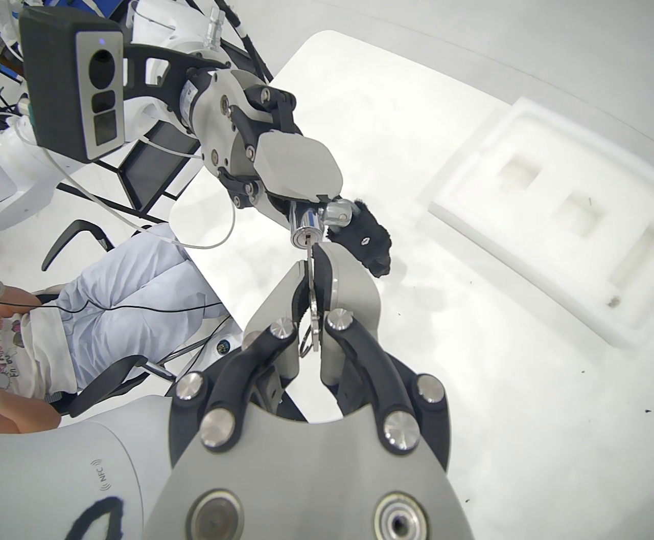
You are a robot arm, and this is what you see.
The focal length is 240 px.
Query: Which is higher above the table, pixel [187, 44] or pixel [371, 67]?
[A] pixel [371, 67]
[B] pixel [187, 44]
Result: [B] pixel [187, 44]
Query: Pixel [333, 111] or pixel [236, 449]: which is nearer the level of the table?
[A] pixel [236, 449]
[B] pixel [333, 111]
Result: [B] pixel [333, 111]
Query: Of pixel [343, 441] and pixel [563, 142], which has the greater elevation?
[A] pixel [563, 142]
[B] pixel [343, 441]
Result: [B] pixel [343, 441]
